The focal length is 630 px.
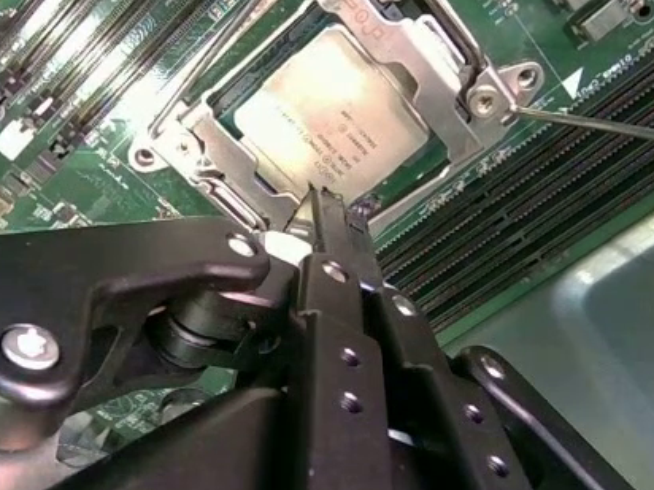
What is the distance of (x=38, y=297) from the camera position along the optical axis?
0.075m

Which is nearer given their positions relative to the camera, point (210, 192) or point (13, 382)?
point (13, 382)

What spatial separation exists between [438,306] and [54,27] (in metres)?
0.143

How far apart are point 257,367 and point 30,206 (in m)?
0.112

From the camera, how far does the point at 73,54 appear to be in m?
0.161

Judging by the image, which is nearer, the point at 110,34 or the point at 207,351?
the point at 207,351

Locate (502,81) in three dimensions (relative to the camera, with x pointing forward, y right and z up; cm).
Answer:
(17.3, 4.7, 4.4)

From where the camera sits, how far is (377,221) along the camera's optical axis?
19.5 centimetres

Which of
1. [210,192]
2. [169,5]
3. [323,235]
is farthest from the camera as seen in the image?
[210,192]

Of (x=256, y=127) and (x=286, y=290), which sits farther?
(x=256, y=127)

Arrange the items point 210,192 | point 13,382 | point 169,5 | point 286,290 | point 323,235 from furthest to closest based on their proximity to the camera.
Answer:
point 210,192 > point 169,5 > point 323,235 > point 286,290 > point 13,382

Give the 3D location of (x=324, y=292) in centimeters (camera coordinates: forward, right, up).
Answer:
(11.1, -0.1, -0.8)

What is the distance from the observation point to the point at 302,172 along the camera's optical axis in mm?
178

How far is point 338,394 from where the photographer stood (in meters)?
0.083

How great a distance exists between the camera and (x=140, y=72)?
0.166 metres

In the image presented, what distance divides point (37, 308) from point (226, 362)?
0.043m

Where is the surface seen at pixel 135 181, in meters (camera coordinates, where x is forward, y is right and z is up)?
(0.185, -0.057, 0.019)

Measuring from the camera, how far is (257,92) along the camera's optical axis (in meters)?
0.167

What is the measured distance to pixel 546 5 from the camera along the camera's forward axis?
168 millimetres

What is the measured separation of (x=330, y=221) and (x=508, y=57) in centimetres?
7.2

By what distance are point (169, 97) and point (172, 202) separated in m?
0.033

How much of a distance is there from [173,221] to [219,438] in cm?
4.5

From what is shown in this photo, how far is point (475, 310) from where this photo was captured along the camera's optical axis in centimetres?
21.5
